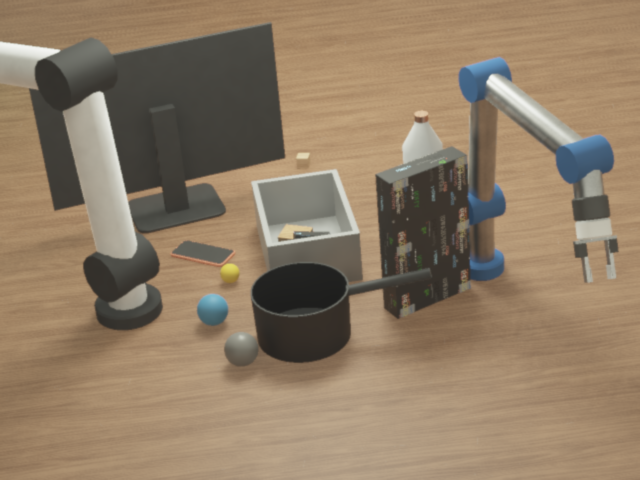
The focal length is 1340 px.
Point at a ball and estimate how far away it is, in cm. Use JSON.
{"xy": [241, 349], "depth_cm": 265.4}
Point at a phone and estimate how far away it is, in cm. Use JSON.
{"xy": [203, 253], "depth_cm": 306.9}
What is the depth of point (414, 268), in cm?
276.0
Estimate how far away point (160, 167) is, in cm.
317.1
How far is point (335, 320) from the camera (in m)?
2.671
